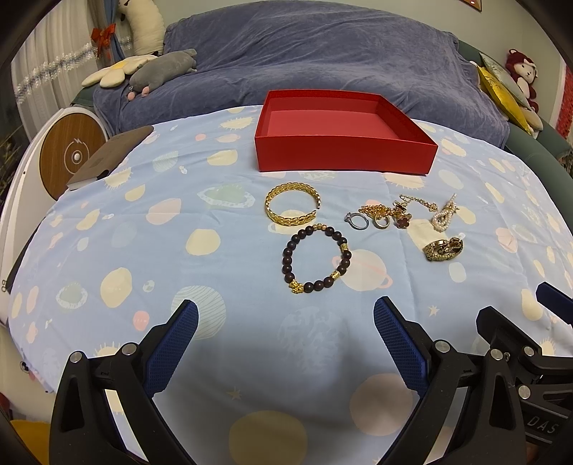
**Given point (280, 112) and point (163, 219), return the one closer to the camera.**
point (163, 219)

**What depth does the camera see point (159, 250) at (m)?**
roughly 0.198 meters

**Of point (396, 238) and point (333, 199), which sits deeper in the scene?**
point (333, 199)

